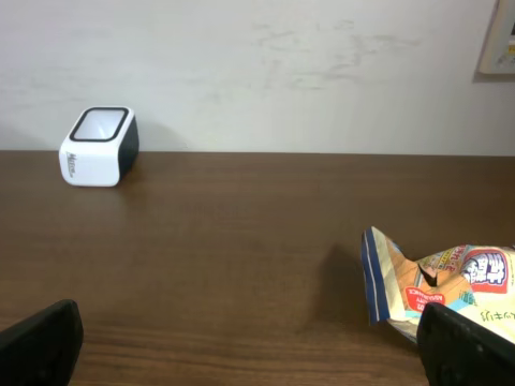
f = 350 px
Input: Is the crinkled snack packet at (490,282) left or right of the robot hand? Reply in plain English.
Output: Relative to my fingers, the crinkled snack packet at (490,282) is on my right.
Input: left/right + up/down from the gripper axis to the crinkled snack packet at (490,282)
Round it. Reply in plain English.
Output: In gripper coordinates, pointing the fingers straight at the crinkled snack packet at (490,282) calls for a shift of 20 centimeters to the right and 11 centimeters down.
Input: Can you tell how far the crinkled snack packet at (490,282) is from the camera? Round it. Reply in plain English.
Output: The depth at the crinkled snack packet at (490,282) is 28 centimeters.
